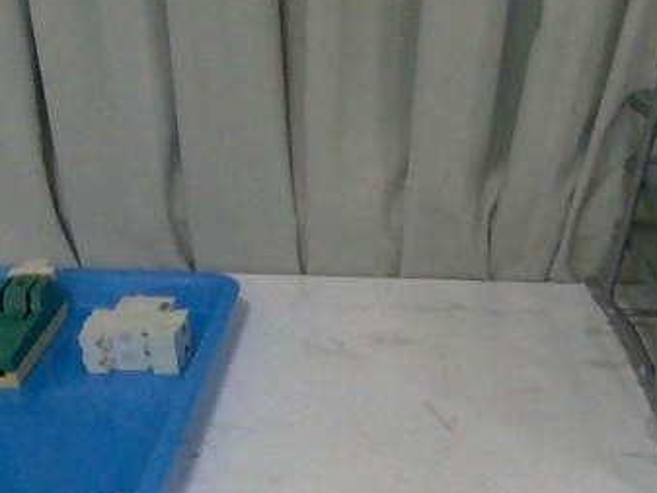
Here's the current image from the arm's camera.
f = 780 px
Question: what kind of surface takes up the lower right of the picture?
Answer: a scuffed white tabletop

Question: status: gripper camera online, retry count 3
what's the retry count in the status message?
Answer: 3

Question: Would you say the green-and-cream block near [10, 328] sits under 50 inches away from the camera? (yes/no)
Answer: yes

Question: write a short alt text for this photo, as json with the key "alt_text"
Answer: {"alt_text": "a blue tray holding a white device and a green and cream one, on a white tabletop in front of a pale curtain"}

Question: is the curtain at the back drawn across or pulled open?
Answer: drawn across

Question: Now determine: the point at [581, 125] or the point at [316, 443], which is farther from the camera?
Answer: The point at [581, 125] is further away.

